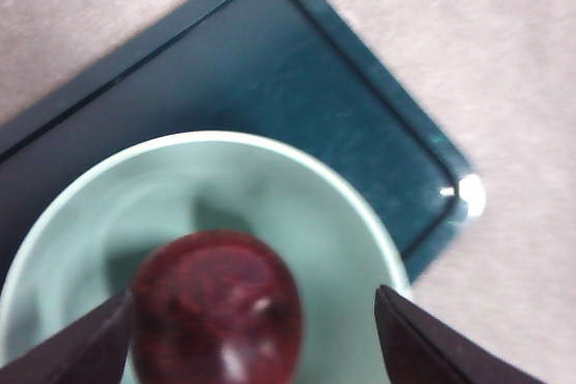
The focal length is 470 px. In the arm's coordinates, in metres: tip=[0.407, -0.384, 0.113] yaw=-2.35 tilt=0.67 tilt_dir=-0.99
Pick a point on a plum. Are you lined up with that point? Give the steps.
Plum: pixel (218, 325)
Where the gripper would land if lowered vertically: (248, 305)
Error right in the image: about -0.009 m
Error up in the image: about -0.006 m
Image right, in the arm's axes = (cos(yaw), sin(yaw)) = (cos(-2.35), sin(-2.35)) = (-0.703, -0.711)
Image up, in the arm's axes = (-sin(yaw), cos(yaw)) = (0.711, -0.703)
Move = error right * image right + error up * image up = -0.009 * (-0.703, -0.711) + (-0.006) * (0.711, -0.703) = (0.002, 0.011) m
Target = tip + move = (0.407, -0.384) + (0.002, 0.011) = (0.409, -0.373) m
Length of the move = sqrt(0.002^2 + 0.011^2) = 0.011 m
Lined up (within 0.02 m)? 0.011 < 0.02, so yes
